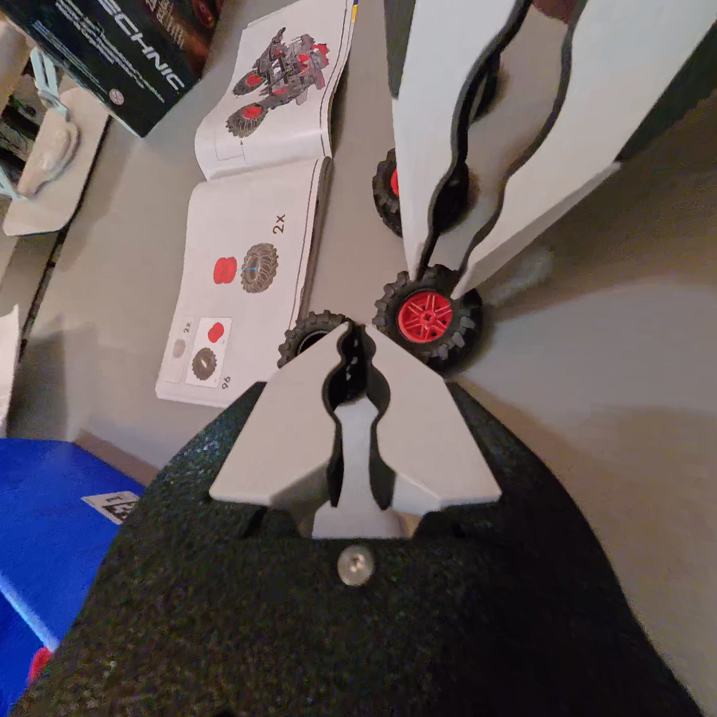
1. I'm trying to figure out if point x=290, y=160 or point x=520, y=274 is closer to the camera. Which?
point x=520, y=274
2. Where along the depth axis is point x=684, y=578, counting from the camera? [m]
about 0.119 meters
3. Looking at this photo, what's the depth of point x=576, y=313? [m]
about 0.153 meters
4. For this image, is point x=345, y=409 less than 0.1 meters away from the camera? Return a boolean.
false
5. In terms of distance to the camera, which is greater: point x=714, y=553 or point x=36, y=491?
point x=36, y=491
